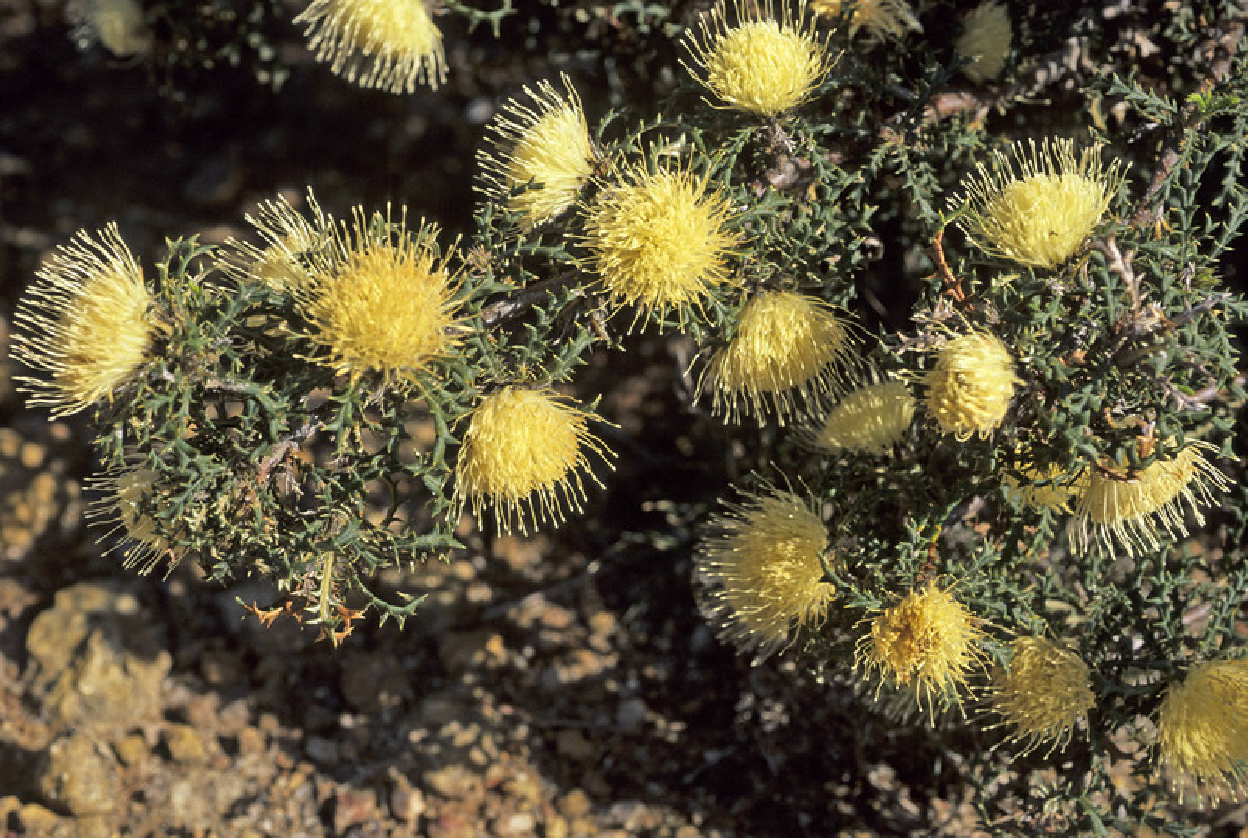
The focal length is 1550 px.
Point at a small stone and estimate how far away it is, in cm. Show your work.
Location: (78, 776)
Endpoints: (48, 748), (112, 809)
Size in pixels = sqrt((112 - 48)^2 + (809 - 748)^2) = 88 px
Physical size ≈ 2.6 cm
Depth = focal length * physical size / size in pixels = 1550 * 2.6 / 88 = 45.8 cm
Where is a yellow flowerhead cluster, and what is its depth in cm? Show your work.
Location: (84, 323)
Endpoints: (59, 415), (110, 224)
Size in pixels = sqrt((110 - 59)^2 + (415 - 224)^2) = 198 px
Physical size ≈ 4.1 cm
Depth = focal length * physical size / size in pixels = 1550 * 4.1 / 198 = 32.1 cm
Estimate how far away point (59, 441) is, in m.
0.536
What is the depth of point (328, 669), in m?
0.491
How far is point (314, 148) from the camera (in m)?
0.601
